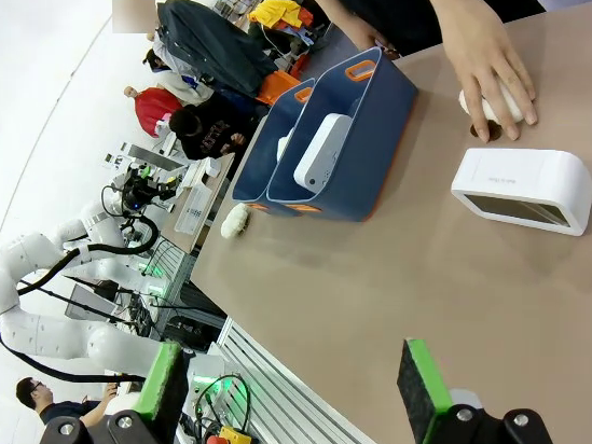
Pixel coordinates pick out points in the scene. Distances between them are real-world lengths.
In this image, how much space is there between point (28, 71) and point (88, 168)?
5.443 feet

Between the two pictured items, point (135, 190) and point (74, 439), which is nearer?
point (74, 439)

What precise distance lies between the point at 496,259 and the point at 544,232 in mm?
58

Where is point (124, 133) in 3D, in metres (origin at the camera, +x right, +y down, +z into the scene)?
(-2.375, -1.268, 5.001)

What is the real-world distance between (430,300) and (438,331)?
0.039 m

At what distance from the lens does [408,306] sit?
1.446 feet

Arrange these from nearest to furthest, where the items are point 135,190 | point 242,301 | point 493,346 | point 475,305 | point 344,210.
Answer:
point 493,346 < point 475,305 < point 344,210 < point 242,301 < point 135,190

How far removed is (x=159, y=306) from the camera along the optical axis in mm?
2245

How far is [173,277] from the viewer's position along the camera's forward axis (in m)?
2.361

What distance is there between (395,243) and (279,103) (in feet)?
1.715

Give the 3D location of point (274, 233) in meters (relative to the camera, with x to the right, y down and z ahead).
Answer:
(-0.046, 0.024, 0.830)

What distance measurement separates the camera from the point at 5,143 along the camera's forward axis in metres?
4.108

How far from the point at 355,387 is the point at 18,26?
582.5cm

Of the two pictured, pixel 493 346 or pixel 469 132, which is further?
pixel 469 132

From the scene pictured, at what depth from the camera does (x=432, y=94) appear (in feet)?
1.844

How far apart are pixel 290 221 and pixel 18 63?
17.386 ft

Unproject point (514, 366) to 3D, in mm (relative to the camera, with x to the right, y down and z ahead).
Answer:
(199, 127, 296)

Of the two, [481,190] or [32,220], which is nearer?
[481,190]

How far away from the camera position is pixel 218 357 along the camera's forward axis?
116.9 centimetres

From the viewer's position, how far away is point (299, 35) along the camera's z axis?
4186mm

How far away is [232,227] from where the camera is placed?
38.00 inches

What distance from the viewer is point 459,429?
0.084m

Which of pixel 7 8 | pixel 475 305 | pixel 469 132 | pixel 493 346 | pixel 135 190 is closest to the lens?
pixel 493 346
